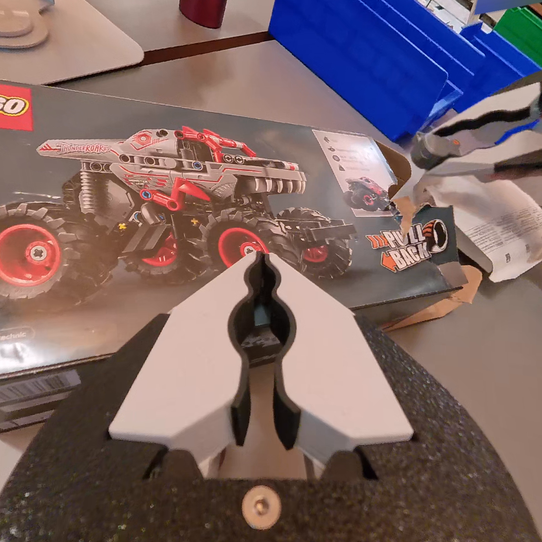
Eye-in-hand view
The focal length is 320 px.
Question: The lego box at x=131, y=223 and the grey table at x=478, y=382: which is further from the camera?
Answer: grey table

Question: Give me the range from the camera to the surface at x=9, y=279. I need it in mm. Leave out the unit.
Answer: 106

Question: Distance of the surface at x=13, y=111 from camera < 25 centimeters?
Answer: Yes

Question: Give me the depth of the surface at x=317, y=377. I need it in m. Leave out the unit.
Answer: 0.076

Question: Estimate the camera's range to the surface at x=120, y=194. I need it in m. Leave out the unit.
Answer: 0.141

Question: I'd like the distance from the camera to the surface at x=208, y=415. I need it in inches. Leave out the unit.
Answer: 2.6

